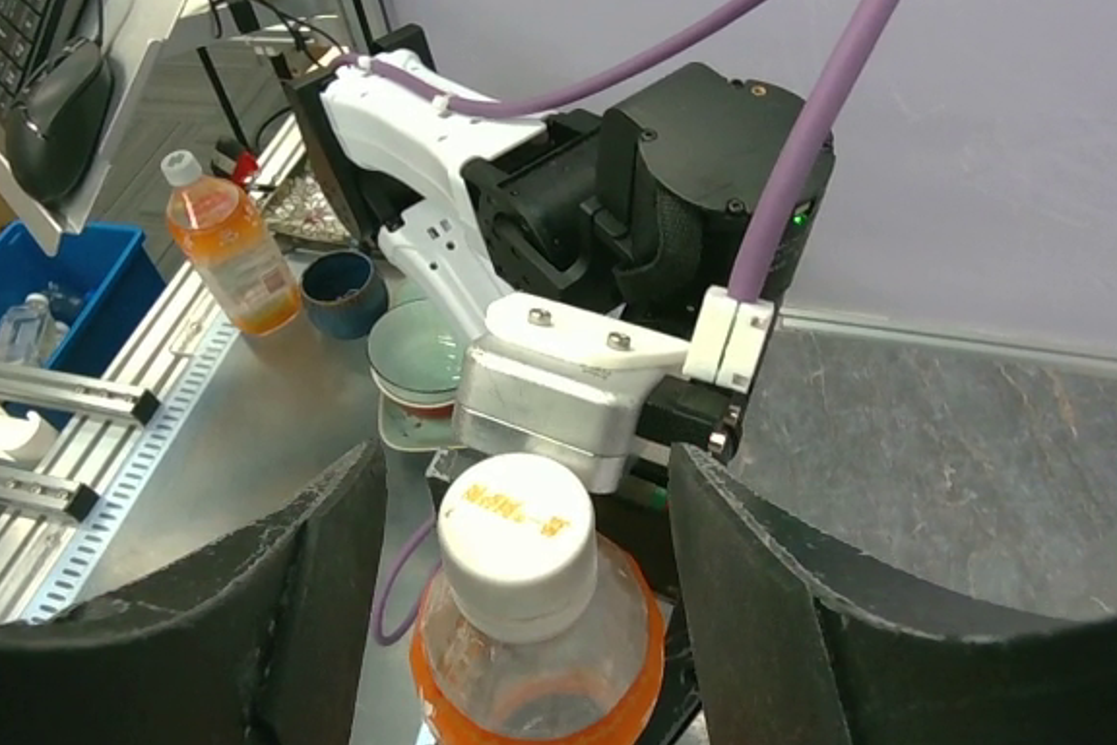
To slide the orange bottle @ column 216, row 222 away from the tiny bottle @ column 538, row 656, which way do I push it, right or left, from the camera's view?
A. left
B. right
A
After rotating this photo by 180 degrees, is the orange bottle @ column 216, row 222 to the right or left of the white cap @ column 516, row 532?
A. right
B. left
A
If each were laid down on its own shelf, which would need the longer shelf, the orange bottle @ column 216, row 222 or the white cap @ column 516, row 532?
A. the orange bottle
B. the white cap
A
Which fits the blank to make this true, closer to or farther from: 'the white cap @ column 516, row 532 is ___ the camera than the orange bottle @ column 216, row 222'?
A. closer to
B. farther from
A
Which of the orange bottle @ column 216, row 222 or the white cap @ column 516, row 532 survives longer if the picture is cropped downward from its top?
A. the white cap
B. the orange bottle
A
